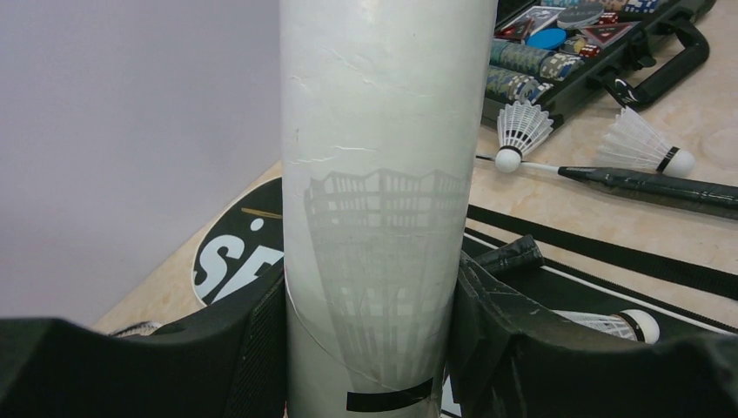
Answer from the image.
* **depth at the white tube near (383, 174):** 8 centimeters
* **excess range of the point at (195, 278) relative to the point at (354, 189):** 42 centimeters
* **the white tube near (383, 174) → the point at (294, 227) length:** 3 centimeters
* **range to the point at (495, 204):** 42 centimeters
